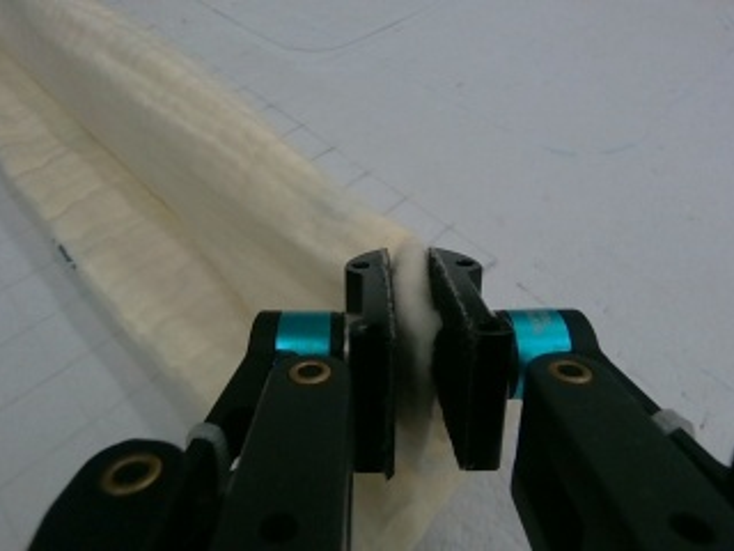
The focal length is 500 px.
Along the viewing direction, how far away is the spot at x=58, y=134, in cm? Digits only.
Answer: 19.1
Of the spot at x=319, y=83 and the spot at x=102, y=386, is the latter farther from the camera? Answer yes or no.
Answer: No.
Would you say the spot at x=680, y=120 or the spot at x=44, y=281 is farther from the camera?
Answer: spot at x=680, y=120
What depth would a depth sensor at the camera report for the spot at x=728, y=373, in cm? Digits only.
Answer: 14.0
How far is the spot at x=402, y=281 from me, looking through this camera, in cm? Digits only.
Answer: 10.3
